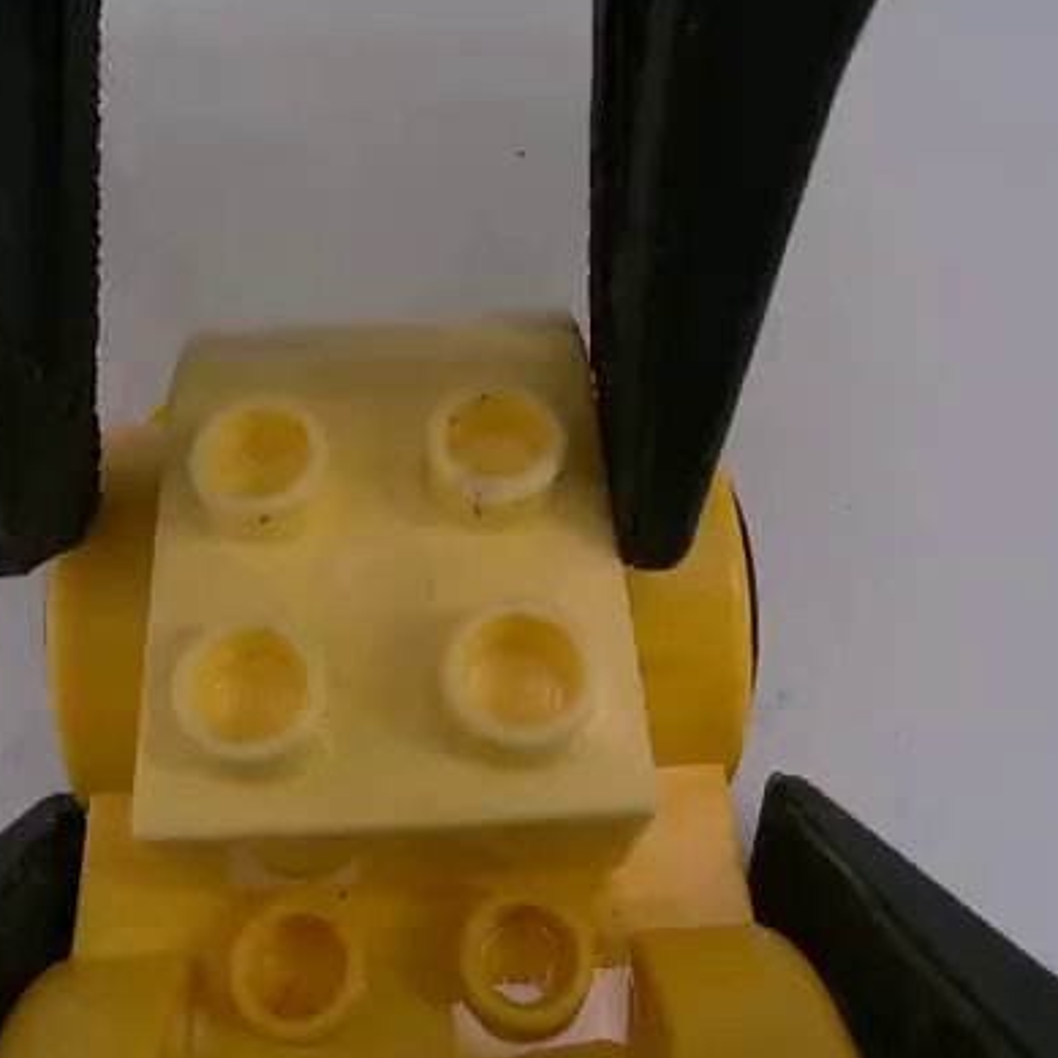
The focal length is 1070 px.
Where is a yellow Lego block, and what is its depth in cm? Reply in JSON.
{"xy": [390, 640], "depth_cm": 7.2}
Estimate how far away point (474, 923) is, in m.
0.073
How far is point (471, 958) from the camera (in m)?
0.072
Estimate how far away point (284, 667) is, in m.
0.071
